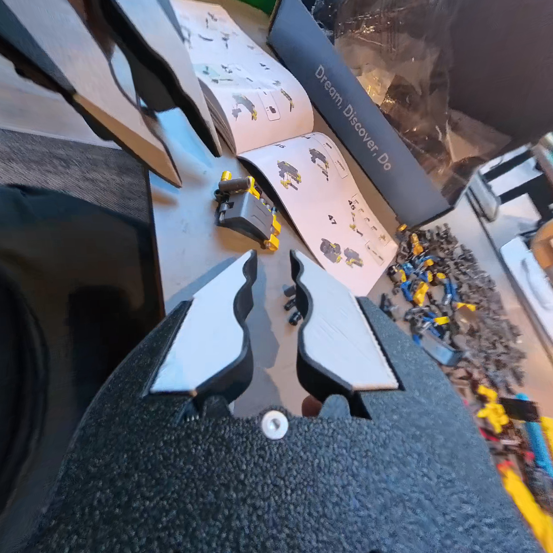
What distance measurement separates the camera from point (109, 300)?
0.23 meters

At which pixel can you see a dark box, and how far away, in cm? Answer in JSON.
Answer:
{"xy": [359, 119], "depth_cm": 28.4}

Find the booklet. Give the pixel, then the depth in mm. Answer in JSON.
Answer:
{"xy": [323, 209], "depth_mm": 240}

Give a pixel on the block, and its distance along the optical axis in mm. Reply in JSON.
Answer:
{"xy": [248, 214], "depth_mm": 167}

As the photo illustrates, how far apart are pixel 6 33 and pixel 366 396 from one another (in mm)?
198

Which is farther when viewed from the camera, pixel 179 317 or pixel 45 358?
pixel 45 358

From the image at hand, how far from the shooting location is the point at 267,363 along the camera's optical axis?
16.3 cm

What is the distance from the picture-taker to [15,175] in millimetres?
688

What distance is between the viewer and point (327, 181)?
9.88 inches

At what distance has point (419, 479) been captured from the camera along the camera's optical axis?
0.144ft

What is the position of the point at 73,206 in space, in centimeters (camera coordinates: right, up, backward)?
(-21.9, 7.6, -25.1)

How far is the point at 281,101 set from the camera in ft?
0.79

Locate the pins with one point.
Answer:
(290,305)

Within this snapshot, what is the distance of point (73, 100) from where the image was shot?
119 millimetres

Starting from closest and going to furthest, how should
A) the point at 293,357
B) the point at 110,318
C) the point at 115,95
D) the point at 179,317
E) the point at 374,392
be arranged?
the point at 374,392 < the point at 179,317 < the point at 115,95 < the point at 293,357 < the point at 110,318

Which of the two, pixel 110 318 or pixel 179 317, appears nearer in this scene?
pixel 179 317

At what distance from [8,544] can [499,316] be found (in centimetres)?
52.2

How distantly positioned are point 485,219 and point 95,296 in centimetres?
68.4

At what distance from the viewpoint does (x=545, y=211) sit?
4.331 feet

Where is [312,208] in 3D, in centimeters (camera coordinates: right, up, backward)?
(3.6, 6.7, -23.0)
